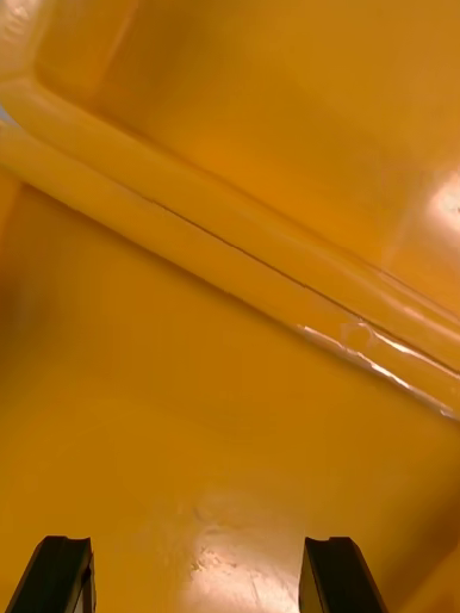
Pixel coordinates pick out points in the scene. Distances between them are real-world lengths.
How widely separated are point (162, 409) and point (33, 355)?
7.3cm

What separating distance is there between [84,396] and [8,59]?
16.0 cm

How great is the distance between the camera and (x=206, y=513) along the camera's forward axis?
0.263 m

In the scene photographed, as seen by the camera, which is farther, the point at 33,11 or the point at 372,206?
the point at 372,206

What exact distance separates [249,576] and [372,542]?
0.075 meters

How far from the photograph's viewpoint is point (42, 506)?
25.9cm

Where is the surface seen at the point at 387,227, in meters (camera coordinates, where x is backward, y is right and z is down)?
(-0.232, 0.075, -0.038)

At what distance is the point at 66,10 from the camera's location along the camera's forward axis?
6.06 inches

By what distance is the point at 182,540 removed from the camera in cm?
26.7

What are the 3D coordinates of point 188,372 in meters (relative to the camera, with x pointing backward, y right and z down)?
(-0.244, -0.022, 0.035)

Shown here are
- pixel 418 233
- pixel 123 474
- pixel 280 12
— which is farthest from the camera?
pixel 123 474

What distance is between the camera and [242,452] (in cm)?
25.6

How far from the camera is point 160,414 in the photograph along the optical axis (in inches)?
9.79

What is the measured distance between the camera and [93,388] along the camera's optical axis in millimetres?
244

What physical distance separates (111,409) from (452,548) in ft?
0.702

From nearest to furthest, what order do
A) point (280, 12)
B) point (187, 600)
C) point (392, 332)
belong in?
point (392, 332) < point (280, 12) < point (187, 600)

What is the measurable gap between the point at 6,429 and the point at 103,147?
17.1 centimetres

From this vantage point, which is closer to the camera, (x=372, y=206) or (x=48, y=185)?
(x=48, y=185)

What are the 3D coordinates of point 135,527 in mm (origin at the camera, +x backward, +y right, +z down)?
(-264, -55, 128)

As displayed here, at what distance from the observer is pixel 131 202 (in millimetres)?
161

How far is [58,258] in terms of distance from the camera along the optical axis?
9.00 inches
